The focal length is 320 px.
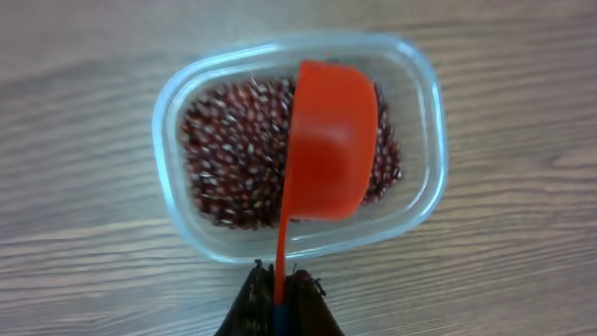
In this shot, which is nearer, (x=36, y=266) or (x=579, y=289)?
(x=36, y=266)

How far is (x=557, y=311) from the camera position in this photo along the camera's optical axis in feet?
0.97

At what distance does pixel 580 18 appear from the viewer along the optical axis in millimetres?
265

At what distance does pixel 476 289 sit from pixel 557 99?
17.4cm

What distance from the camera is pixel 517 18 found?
0.26m

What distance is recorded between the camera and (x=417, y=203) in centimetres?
18.8

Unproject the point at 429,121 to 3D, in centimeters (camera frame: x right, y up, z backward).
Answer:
(7.4, 2.7, -18.3)

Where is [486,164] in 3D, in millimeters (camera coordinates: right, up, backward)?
(156, 3, -269)

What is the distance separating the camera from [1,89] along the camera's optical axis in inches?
8.41

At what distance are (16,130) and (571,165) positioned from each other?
438 mm

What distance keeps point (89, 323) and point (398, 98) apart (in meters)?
0.28

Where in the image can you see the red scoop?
[332, 140]

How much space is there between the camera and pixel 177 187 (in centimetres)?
17.0

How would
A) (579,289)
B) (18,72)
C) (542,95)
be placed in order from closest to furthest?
(18,72) < (542,95) < (579,289)

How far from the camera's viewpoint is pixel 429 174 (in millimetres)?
187

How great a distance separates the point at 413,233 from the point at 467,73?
0.445 ft

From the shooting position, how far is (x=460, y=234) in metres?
0.27

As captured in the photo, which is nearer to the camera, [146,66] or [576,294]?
[146,66]
